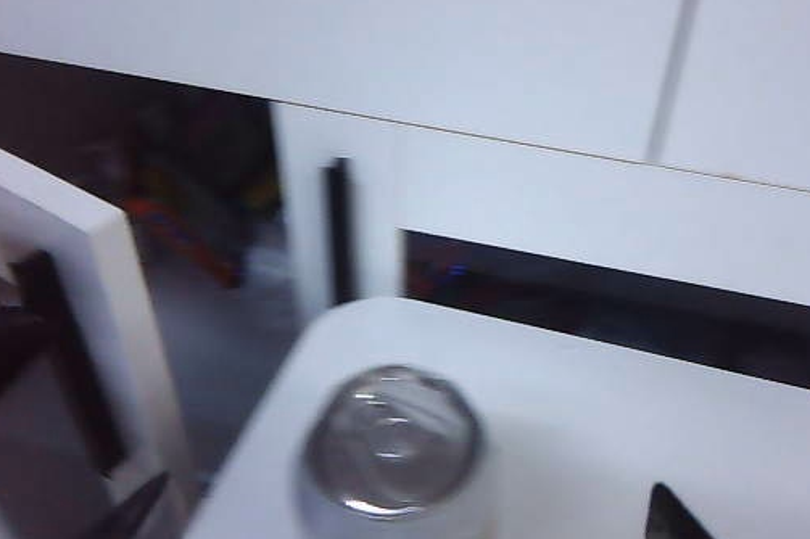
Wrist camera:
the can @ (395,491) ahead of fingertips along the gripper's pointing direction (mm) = 71
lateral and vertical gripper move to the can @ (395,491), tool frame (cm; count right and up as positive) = -1.7, -9.3
